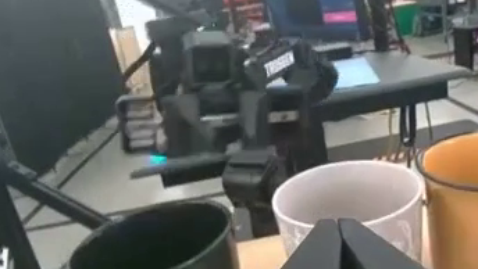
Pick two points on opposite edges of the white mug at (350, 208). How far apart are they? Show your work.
Physical span ≈ 9.8 cm
Opposite edges: (272, 205), (421, 211)
Apparent span = √((421 - 272)² + (211 - 205)²) = 149 px
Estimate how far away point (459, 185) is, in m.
0.278
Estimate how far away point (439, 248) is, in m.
0.322
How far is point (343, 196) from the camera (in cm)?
34.9
